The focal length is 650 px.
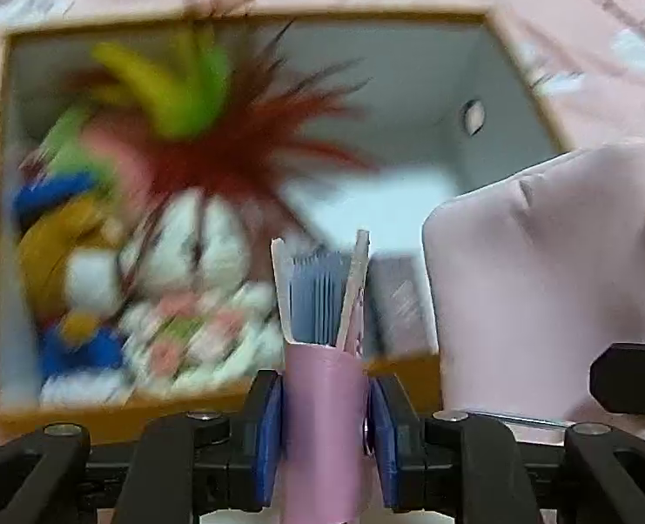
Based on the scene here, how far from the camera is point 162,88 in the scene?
1.096ft

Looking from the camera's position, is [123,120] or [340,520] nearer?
[340,520]

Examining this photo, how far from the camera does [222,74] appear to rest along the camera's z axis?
0.348 meters

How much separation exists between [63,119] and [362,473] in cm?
29.5

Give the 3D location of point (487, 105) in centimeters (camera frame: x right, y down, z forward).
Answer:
(10.9, -10.3, 41.3)

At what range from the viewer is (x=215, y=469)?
99 mm

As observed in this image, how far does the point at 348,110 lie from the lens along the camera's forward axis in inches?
16.88

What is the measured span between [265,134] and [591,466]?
0.946 feet

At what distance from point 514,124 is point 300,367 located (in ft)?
0.982

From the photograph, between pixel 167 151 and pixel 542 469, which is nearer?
pixel 542 469

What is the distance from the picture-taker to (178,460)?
0.091 metres

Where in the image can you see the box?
(153, 413)

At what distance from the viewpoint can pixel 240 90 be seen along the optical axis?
1.153 ft

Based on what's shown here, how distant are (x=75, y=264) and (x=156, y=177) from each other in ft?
0.232

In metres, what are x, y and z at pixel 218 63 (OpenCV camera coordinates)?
(-0.058, -0.109, 0.346)

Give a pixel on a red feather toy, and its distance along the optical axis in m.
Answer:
(276, 140), 0.348 m

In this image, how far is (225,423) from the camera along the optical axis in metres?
0.110

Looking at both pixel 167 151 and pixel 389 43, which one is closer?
pixel 167 151

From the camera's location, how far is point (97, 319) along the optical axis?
0.286 meters
